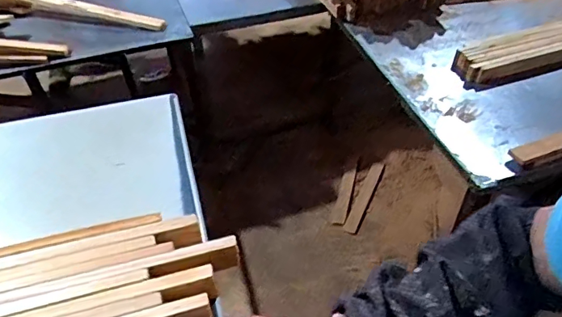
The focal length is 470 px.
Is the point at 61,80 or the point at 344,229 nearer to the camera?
the point at 344,229

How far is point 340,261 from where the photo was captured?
5.460ft

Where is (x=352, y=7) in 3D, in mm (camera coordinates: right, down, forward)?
(237, -500, 1535)

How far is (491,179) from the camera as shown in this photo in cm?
108.7

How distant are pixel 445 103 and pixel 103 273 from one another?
1019mm

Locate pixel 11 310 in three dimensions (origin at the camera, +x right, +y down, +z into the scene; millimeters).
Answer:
(-296, 168, 521)

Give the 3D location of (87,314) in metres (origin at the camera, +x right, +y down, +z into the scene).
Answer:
(-0.212, 0.172, 0.519)

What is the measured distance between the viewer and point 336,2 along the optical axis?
60.97 inches

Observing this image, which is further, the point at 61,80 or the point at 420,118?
the point at 61,80

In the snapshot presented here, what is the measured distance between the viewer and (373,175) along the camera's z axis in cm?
191.5

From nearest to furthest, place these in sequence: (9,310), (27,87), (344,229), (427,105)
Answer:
(9,310)
(427,105)
(27,87)
(344,229)

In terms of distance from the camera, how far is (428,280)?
1.373ft

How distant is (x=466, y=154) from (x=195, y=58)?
1.131 metres

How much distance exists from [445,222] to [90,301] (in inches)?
56.14

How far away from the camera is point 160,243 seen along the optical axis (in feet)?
1.910

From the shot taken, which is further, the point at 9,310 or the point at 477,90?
the point at 477,90

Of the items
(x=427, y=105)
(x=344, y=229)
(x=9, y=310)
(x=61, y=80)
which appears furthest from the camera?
(x=61, y=80)

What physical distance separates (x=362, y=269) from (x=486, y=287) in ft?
4.187

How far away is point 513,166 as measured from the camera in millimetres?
1101

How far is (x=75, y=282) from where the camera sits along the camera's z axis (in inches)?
21.40

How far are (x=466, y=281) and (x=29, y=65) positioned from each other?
133.5cm

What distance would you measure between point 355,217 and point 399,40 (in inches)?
26.87

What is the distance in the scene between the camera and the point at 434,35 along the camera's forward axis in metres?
1.540
